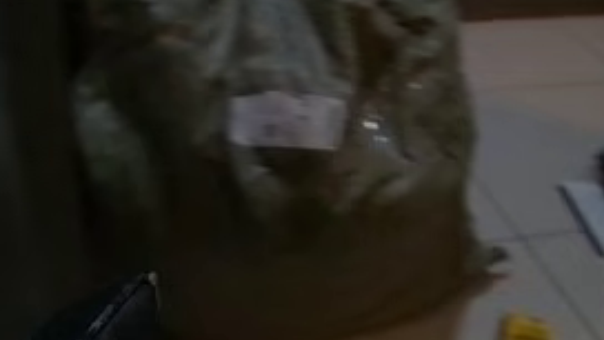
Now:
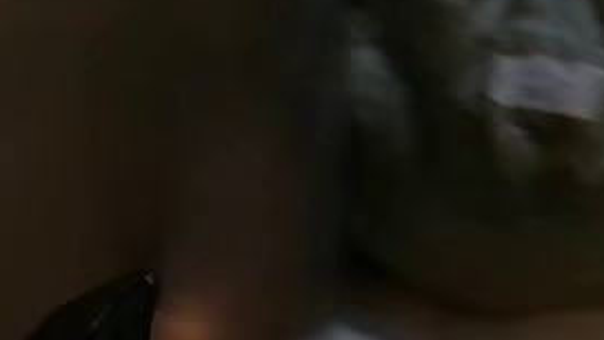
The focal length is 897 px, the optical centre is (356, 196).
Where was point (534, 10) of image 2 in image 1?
[261, 46]
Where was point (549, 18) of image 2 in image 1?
[277, 53]
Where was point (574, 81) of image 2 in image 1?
[309, 113]
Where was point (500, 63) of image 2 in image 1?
[235, 103]
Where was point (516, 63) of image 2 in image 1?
[250, 102]
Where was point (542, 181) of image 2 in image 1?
[294, 216]
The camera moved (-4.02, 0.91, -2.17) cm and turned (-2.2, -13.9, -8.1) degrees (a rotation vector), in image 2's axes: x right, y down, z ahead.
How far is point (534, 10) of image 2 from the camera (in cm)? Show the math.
Same point in image 1: (261, 46)
Lens distortion: small
Without the rotation = (261, 46) rotated by (2.2, 13.9, 8.1) degrees = (504, 13)
Parallax in x = 504 - 534 = -30 px
Pixels from centre = 504 - 356 = 148 px
Depth = (focal length * move right - pixels from centre * move ahead) / parallax = (897 * (-4.02) - 148 * (-2.17)) / (-30) = (-3605.94 - (-321.16)) / (-30) = -3284.78 / (-30) = 109.5 cm
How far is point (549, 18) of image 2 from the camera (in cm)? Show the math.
Same point in image 1: (277, 53)
Lens distortion: small
Without the rotation = (277, 53) rotated by (2.2, 13.9, 8.1) degrees = (519, 21)
Parallax in x = 519 - 549 = -30 px
Pixels from centre = 519 - 356 = 163 px
Depth = (focal length * move right - pixels from centre * move ahead) / parallax = (897 * (-4.02) - 163 * (-2.17)) / (-30) = (-3605.94 - (-353.71)) / (-30) = -3252.23 / (-30) = 108.4 cm
